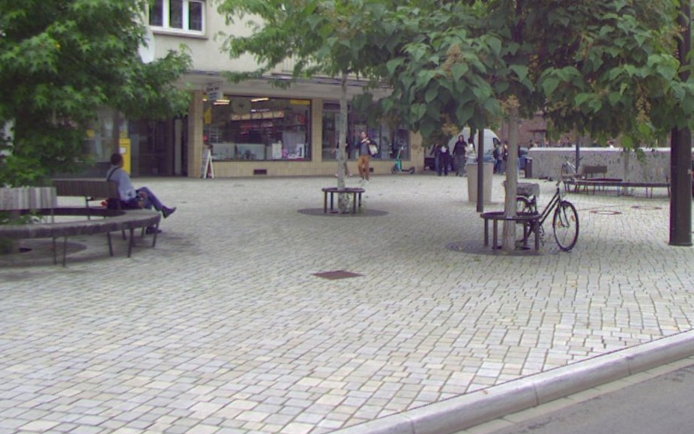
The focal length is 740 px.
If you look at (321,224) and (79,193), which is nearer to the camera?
(79,193)

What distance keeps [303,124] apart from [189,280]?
869 inches

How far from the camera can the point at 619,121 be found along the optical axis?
36.0ft

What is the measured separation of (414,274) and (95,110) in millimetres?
5455

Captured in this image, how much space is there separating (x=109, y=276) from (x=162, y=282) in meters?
0.64

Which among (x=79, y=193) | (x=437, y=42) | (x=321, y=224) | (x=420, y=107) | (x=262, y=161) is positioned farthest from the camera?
(x=262, y=161)

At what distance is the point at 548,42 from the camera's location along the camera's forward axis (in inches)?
387

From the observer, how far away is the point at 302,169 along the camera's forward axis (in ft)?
98.3

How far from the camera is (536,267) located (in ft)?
29.8

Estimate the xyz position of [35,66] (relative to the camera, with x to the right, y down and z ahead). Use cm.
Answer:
(-374, -176, 912)

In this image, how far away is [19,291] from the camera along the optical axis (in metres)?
7.81

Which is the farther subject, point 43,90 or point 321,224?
point 321,224

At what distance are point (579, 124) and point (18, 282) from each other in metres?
8.26

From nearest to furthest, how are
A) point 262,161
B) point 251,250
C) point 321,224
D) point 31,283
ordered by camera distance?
point 31,283
point 251,250
point 321,224
point 262,161

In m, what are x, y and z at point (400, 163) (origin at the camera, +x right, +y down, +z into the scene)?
(2.34, -2.22, 31.93)

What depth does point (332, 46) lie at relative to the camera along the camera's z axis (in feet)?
31.1

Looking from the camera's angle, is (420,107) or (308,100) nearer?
(420,107)

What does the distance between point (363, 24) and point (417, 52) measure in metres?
1.71

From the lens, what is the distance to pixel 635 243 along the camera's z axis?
11.3 metres

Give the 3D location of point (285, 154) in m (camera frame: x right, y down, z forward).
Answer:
(-2.42, -2.39, 29.60)

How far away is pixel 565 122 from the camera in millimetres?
11984

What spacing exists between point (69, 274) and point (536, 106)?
7832 millimetres

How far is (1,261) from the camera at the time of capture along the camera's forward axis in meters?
9.55
